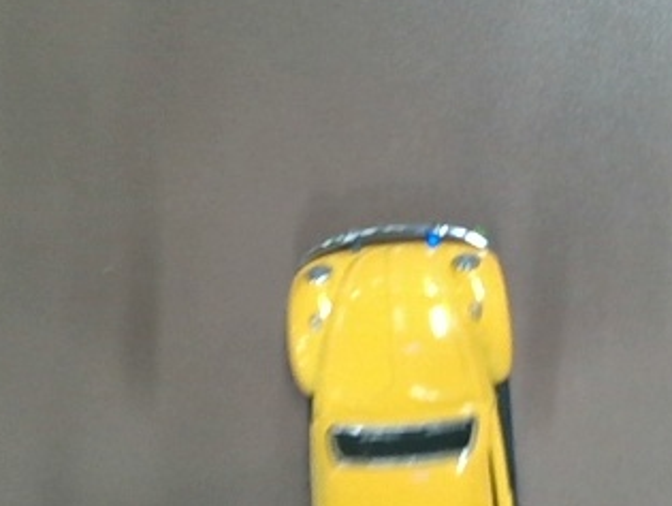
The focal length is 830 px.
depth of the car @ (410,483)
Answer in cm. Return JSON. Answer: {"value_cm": 15.2}
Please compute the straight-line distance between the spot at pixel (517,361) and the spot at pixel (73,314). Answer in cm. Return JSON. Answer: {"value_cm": 10.4}
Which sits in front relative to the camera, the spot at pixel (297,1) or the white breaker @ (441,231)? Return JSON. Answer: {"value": null}
